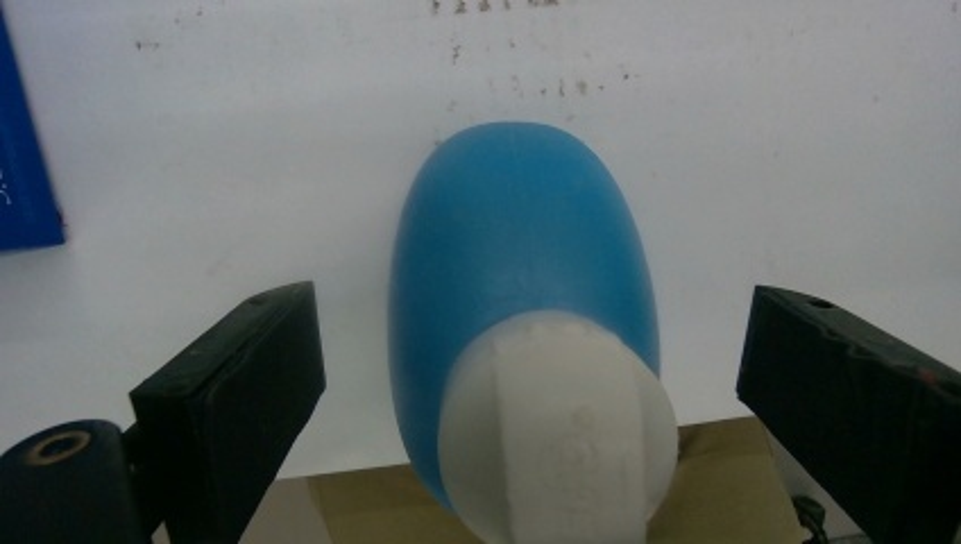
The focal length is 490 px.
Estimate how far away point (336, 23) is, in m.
0.23
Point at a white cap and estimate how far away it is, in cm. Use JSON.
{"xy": [558, 436], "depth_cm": 5.9}
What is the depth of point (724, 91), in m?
0.25
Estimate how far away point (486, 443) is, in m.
0.06
